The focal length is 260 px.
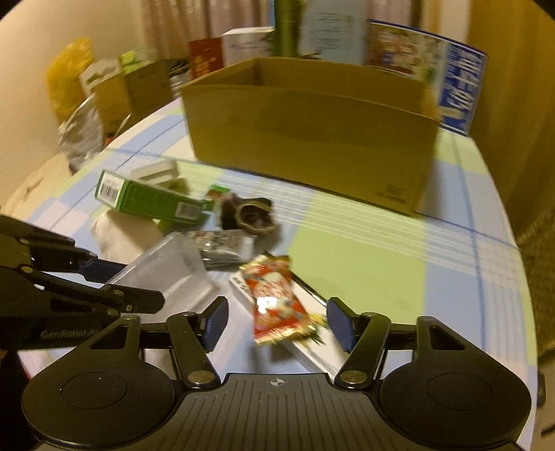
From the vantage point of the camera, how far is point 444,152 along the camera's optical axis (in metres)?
0.416

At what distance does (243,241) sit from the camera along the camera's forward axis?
0.252 metres

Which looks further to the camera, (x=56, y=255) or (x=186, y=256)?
(x=186, y=256)

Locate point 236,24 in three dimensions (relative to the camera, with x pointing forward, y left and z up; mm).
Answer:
(1179, 263, 1331)

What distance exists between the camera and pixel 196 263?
223 mm

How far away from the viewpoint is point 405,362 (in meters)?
0.175

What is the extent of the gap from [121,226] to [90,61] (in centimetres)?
159.1

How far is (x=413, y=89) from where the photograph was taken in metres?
0.342

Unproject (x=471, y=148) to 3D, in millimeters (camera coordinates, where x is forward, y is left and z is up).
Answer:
(437, -436, 206)

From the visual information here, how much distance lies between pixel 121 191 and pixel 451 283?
336 millimetres

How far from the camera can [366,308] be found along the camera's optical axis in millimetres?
222

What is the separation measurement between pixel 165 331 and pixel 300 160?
27.6 centimetres

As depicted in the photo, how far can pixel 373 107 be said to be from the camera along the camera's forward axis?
224 millimetres

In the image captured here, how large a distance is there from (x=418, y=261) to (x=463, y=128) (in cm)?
46.3

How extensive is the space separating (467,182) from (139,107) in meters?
1.371

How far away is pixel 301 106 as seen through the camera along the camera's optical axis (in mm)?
257

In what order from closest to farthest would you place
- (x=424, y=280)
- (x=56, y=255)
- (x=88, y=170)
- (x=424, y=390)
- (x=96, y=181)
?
(x=424, y=390)
(x=56, y=255)
(x=424, y=280)
(x=96, y=181)
(x=88, y=170)

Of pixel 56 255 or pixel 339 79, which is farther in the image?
pixel 339 79

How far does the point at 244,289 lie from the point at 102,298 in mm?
113

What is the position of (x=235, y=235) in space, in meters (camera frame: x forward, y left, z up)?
(0.257, 0.043, 0.004)

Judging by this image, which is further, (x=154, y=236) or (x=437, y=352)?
(x=154, y=236)

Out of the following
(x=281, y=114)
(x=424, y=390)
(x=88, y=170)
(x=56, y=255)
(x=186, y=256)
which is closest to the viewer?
(x=424, y=390)

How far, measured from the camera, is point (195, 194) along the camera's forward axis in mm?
343
